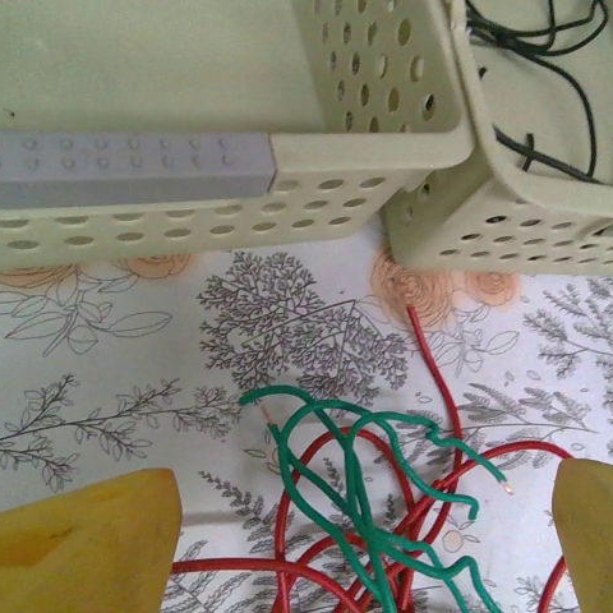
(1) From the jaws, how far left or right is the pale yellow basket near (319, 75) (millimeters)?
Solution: I'd say 19 millimeters to the left.
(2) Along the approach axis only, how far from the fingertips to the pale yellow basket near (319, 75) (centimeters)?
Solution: 17.7 centimeters in the pointing direction.
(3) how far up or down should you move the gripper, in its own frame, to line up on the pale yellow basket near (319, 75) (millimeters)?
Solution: Go 68 millimeters up.
